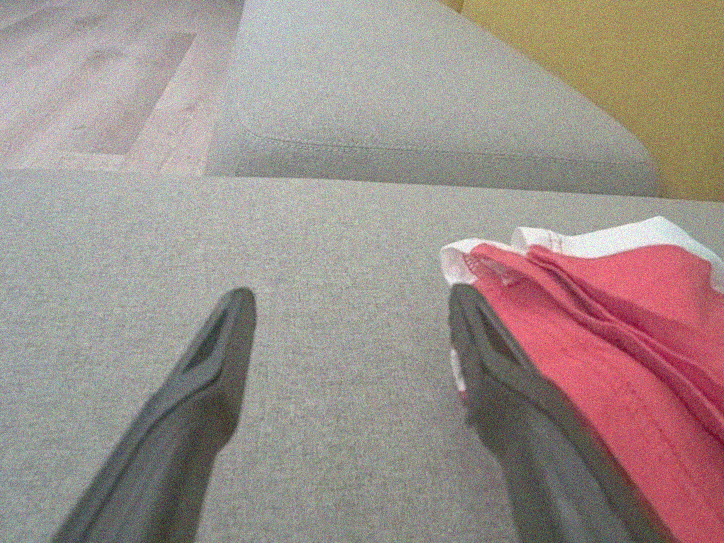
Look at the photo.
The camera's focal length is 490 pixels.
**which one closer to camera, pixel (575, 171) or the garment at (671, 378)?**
Of the two, pixel (575, 171) and the garment at (671, 378), the one nearest the camera is the garment at (671, 378).

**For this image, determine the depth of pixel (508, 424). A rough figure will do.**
The depth of pixel (508, 424) is 80 millimetres.

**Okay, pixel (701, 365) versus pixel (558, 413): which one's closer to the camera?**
Looking at pixel (701, 365) and pixel (558, 413), what sits nearer the lens is pixel (558, 413).

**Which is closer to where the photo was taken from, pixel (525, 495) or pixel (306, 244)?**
Measured from the camera, the closer of pixel (525, 495) and pixel (306, 244) is pixel (525, 495).

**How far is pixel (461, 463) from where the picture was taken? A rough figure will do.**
Pixel (461, 463) is at a depth of 186 millimetres.

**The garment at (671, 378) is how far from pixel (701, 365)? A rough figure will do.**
The estimated distance from the garment at (671, 378) to pixel (701, 365) is 10 millimetres.

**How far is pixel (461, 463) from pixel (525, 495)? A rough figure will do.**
The distance from pixel (461, 463) to pixel (525, 495) is 121 millimetres.

